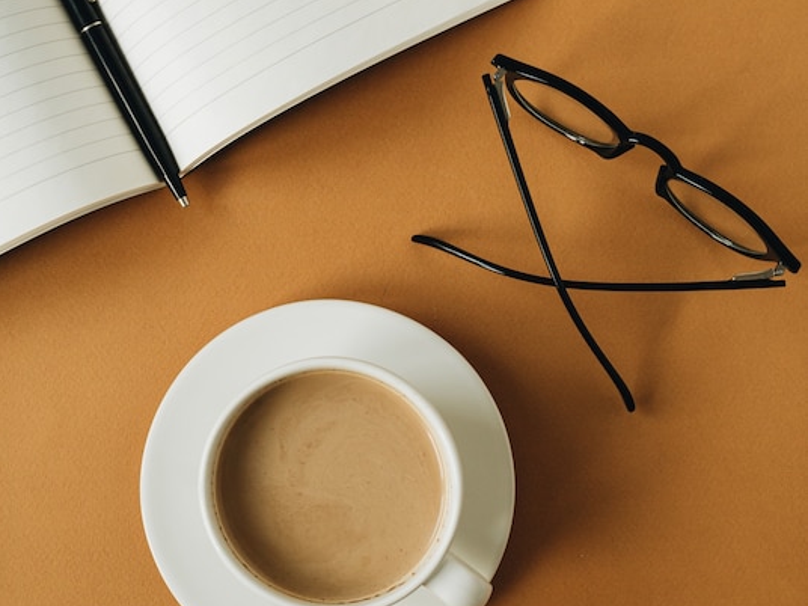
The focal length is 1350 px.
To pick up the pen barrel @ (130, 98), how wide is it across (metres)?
0.011
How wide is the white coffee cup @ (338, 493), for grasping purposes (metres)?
0.096
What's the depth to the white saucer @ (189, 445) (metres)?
0.532
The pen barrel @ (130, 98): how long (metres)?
0.075
